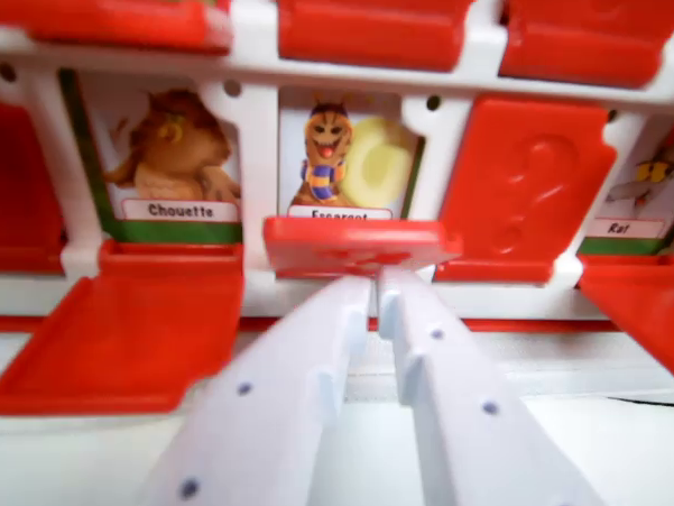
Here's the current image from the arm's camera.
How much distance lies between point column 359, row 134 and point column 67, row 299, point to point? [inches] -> They're about 2 in apart.
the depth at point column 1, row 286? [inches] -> I'd estimate 3 in.
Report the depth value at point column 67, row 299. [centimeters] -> Around 6 cm.
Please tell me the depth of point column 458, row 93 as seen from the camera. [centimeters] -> Maybe 6 cm.
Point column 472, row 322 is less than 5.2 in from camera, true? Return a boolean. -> True
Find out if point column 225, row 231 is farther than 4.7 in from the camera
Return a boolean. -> False
